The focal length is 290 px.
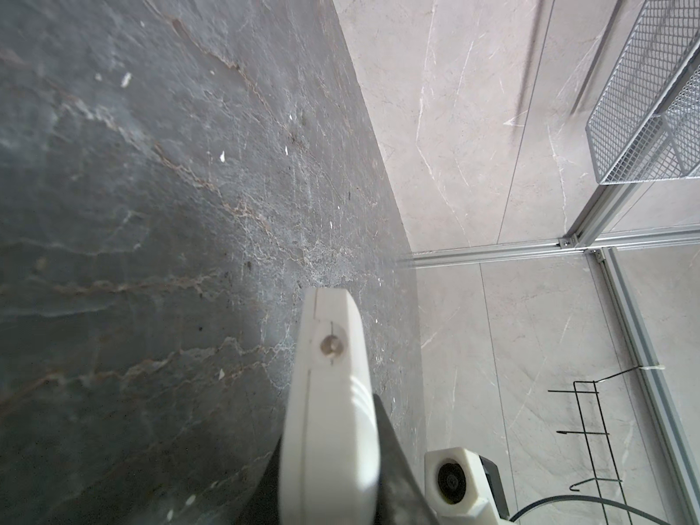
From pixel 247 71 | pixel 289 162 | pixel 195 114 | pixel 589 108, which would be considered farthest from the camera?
pixel 589 108

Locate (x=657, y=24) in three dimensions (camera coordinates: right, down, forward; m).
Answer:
(0.312, -0.225, 0.299)

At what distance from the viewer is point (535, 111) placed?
444mm

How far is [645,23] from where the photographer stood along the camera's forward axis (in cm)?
30.6

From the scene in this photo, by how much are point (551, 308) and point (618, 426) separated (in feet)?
0.831

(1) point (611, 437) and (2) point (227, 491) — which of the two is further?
(1) point (611, 437)

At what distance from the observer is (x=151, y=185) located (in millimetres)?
87

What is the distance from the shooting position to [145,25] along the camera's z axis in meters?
0.087

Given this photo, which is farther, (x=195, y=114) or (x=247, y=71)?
(x=247, y=71)

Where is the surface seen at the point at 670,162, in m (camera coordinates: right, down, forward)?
(0.408, -0.119, 0.384)

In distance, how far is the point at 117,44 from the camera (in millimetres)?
79

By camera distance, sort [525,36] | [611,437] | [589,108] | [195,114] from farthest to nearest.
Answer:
[611,437] > [589,108] > [525,36] > [195,114]

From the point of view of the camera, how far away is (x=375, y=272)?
35.9cm

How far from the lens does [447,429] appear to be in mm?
761

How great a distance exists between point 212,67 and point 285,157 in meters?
0.058

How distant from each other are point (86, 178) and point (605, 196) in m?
0.788

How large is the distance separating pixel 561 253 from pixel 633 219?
156mm

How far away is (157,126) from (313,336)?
80 millimetres

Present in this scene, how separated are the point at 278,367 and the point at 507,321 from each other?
80.2cm

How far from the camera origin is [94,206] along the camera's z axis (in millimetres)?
71

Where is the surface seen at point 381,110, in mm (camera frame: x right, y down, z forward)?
(46, -216, 438)

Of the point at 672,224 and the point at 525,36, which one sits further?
the point at 672,224

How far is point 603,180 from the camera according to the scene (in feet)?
1.296
